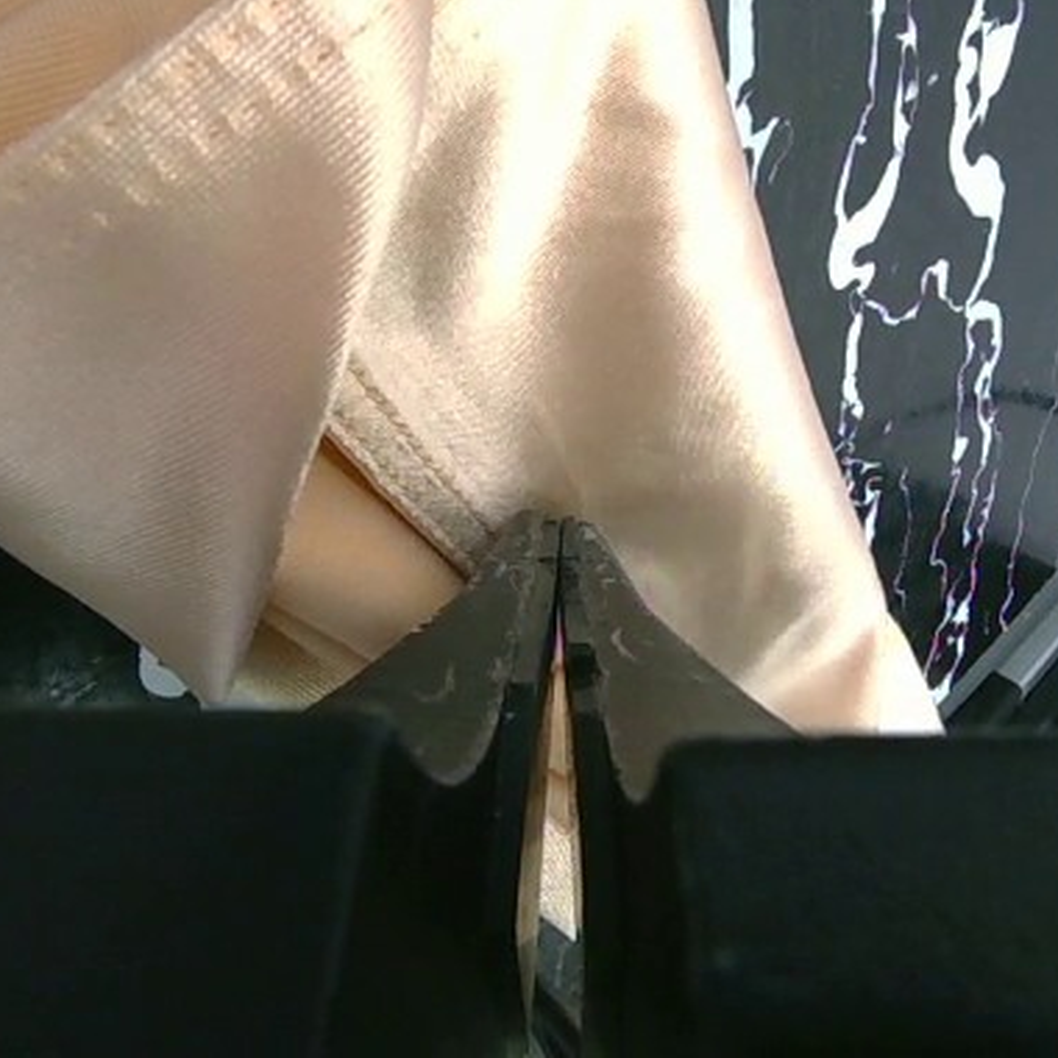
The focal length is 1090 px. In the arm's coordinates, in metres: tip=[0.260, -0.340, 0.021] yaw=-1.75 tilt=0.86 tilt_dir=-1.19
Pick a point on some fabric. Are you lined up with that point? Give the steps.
Fabric: at (290, 229)
Spot straight below the gripper: (505, 511)
Offset right in the picture ~ -0.041 m
Offset up in the picture ~ 0.054 m
Picture right, in the arm's axes = (cos(yaw), sin(yaw)) = (cos(-1.75), sin(-1.75)) = (-0.178, -0.984)
Picture up, in the arm's axes = (-sin(yaw), cos(yaw)) = (0.984, -0.178)
Move = offset right * picture right + offset up * picture up = -0.041 * (-0.178, -0.984) + 0.054 * (0.984, -0.178) = (0.060, 0.031) m
New position = tip + move = (0.260, -0.340) + (0.060, 0.031) = (0.320, -0.309) m
Length of the move = sqrt(0.060**2 + 0.031**2) = 0.068 m
Lined up (within 0.02 m)? 0.068 >= 0.02, so no
